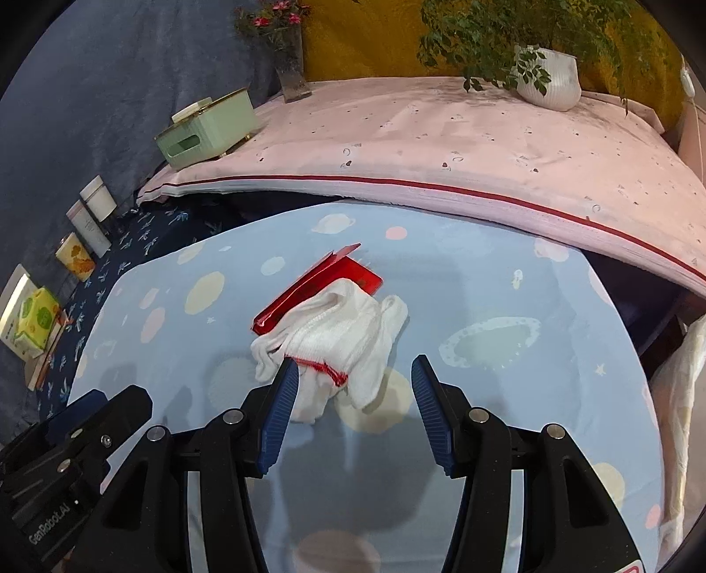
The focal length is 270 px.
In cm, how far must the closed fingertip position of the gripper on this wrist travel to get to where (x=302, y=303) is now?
5.8

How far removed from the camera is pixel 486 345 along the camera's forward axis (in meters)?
0.157

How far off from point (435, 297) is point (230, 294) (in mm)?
179

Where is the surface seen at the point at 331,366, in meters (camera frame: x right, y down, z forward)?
(-0.013, 0.040, 0.152)

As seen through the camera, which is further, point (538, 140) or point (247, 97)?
point (247, 97)

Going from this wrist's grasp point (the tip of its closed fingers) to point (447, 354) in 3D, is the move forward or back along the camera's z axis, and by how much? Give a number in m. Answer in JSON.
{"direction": "forward", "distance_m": 0.032}

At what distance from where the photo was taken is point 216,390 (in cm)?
17.9

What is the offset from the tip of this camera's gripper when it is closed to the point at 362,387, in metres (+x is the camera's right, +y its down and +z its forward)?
(0.003, 0.010, 0.003)

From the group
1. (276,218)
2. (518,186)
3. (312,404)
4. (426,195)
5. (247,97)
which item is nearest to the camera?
(312,404)

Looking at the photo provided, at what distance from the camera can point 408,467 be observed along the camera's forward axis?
0.410ft

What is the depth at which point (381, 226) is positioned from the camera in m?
0.248

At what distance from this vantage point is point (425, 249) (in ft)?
0.718

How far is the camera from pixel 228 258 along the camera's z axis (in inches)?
10.70

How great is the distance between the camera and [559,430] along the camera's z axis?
0.060 m

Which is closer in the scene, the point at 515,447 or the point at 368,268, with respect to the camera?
the point at 515,447

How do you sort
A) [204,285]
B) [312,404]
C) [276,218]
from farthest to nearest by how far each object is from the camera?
1. [276,218]
2. [204,285]
3. [312,404]

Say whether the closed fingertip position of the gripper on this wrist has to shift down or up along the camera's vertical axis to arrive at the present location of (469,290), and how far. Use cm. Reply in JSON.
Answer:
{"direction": "up", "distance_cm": 4.0}

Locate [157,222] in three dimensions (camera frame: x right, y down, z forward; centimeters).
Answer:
(-47.8, -17.9, 51.8)

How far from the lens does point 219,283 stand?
0.251 meters

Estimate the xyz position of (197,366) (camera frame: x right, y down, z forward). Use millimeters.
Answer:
(-131, 59, 195)

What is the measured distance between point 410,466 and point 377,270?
14.4 centimetres

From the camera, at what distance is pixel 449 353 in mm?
160

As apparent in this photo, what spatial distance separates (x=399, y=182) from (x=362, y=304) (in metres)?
0.138

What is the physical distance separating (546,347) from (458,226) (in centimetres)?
13.2

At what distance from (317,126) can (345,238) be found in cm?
30.5

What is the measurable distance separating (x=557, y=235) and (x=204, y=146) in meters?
0.543

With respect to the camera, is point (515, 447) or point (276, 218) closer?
point (515, 447)
